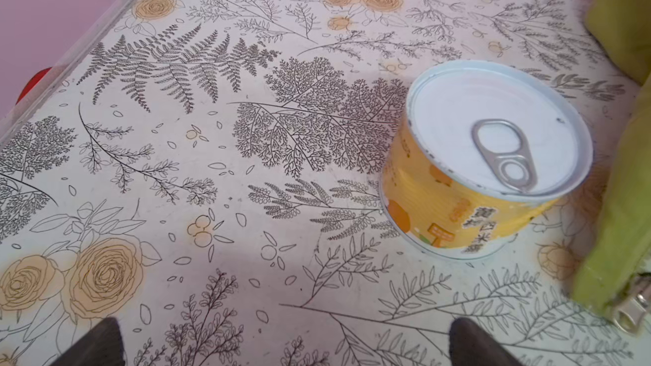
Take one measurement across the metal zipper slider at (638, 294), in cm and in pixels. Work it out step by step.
Actual size ≈ 3.0 cm
Opposite edges: (620, 329), (650, 273)
Size in the image = √((650 − 620)² + (329 − 273)²) = 64 px
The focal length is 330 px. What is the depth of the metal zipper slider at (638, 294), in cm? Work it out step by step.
Distance = focal length × actual size / size in the image = 330 × 3.0 / 64 = 15.5 cm
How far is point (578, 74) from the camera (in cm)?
25.3
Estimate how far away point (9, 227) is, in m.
0.190
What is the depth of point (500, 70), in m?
0.165
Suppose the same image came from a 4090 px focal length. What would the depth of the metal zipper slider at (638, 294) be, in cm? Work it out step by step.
Distance = focal length × actual size / size in the image = 4090 × 3.0 / 64 = 191.7 cm
